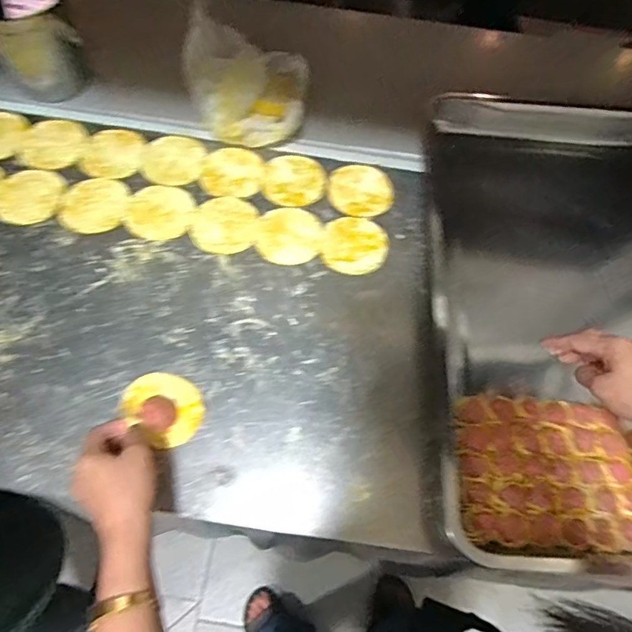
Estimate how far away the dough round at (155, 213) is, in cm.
63.6
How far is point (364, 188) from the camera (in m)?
0.66
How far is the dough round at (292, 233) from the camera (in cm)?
63.1
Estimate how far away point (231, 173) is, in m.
0.67
